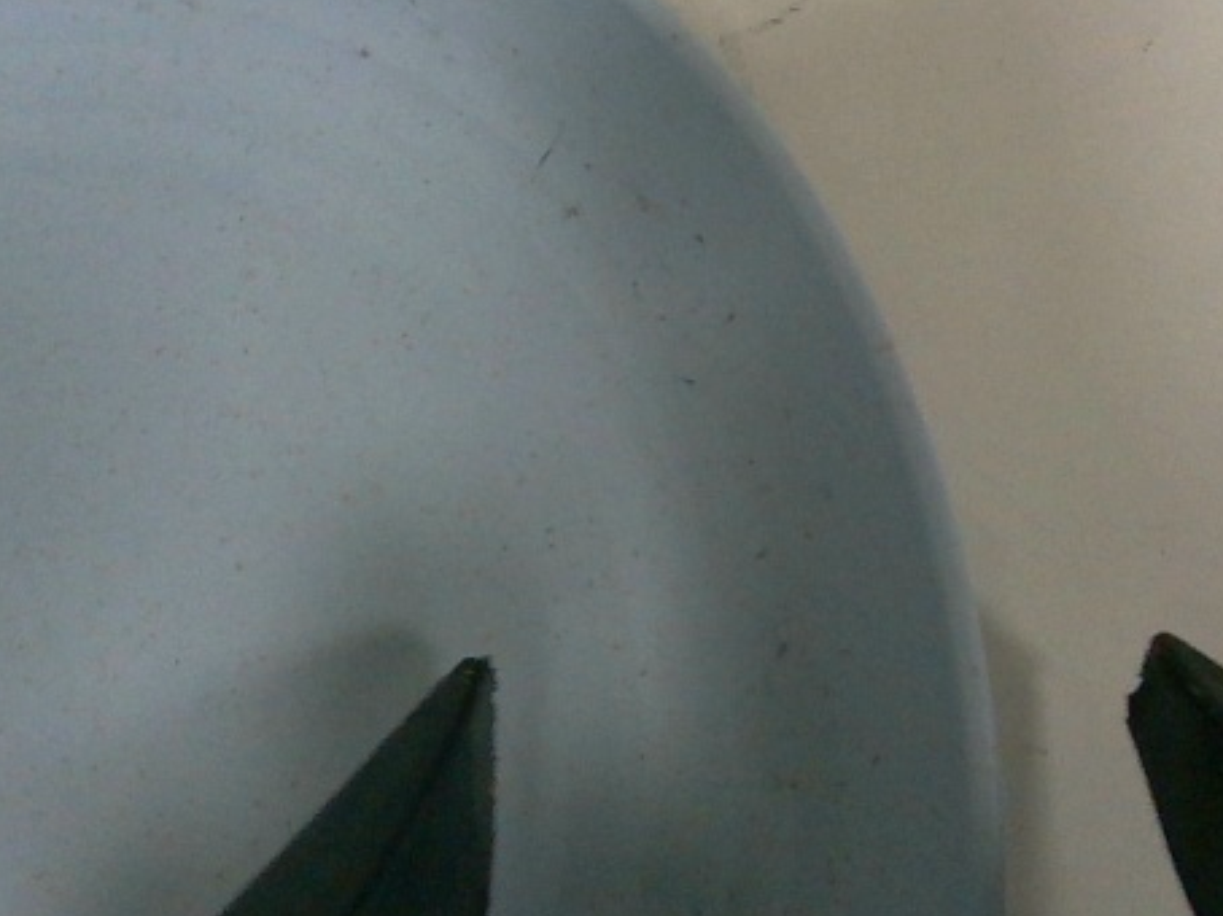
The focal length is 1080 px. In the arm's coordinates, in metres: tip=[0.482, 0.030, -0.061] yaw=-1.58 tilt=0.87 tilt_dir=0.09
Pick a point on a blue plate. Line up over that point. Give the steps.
Blue plate: at (300, 365)
Where the gripper would land: (764, 668)
Gap right in the picture ≈ -0.052 m
Gap up in the picture ≈ 0.035 m
Picture right, in the arm's axes = (cos(yaw), sin(yaw)) = (cos(-1.58), sin(-1.58)) = (-0.009, -1.000)
Picture up, in the arm's axes = (-sin(yaw), cos(yaw)) = (1.000, -0.009)
Move = gap right · picture right + gap up · picture up = -0.052 · (-0.009, -1.000) + 0.035 · (1.000, -0.009) = (0.035, 0.052) m
Goal = tip + move = (0.482, 0.030) + (0.035, 0.052) = (0.517, 0.082) m
Length of the move = √(0.035² + 0.052²) = 0.063 m
Already lined up (within 0.02 m)? 0.063 ≥ 0.02, so no
